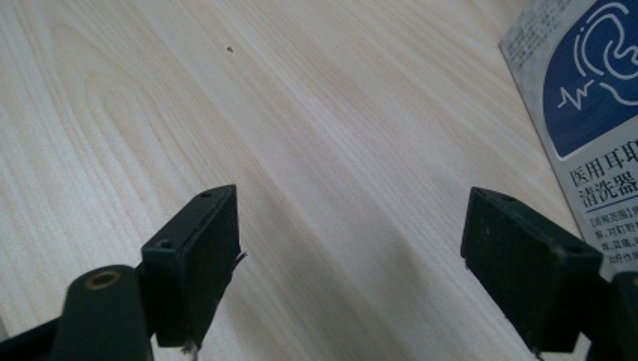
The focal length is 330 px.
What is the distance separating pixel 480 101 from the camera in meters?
0.152

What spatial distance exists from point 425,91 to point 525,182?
0.059 metres

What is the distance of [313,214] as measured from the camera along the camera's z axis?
0.433ft

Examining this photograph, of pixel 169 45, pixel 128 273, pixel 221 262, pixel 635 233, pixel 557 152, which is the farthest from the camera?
pixel 169 45

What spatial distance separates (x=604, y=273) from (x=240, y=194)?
0.141 m

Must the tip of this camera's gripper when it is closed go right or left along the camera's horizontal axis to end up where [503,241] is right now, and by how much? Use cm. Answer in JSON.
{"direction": "right", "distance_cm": 3.5}

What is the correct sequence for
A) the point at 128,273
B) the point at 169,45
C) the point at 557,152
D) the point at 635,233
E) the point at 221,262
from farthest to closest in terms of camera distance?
the point at 169,45 → the point at 557,152 → the point at 635,233 → the point at 221,262 → the point at 128,273

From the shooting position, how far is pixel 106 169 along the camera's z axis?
13.6 centimetres

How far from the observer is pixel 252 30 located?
162 mm

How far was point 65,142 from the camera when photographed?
0.140 m

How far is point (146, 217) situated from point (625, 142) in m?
0.174

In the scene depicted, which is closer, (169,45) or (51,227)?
(51,227)

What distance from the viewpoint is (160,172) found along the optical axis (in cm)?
13.6

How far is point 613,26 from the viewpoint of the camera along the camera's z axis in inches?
4.18

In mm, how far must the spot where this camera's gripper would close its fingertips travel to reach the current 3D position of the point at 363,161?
33

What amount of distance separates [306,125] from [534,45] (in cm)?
10.4

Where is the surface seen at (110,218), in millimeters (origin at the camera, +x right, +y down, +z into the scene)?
(-83, 15, 129)

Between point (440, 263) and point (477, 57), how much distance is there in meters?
0.104

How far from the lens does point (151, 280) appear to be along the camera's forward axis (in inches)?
2.49

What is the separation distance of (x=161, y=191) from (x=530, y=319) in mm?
129

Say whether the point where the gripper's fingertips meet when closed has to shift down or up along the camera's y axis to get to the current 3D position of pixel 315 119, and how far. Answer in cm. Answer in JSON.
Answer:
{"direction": "up", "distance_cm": 3.4}

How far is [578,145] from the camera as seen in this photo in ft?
0.410

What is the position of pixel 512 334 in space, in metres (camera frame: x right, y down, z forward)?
(0.071, 0.056, 0.118)

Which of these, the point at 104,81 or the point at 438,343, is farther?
the point at 104,81

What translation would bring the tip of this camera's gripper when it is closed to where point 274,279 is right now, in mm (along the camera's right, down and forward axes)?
(-25, 31, 11)

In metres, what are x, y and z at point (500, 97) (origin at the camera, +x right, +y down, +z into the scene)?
(0.085, -0.039, 0.153)

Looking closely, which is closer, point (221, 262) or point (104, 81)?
point (221, 262)
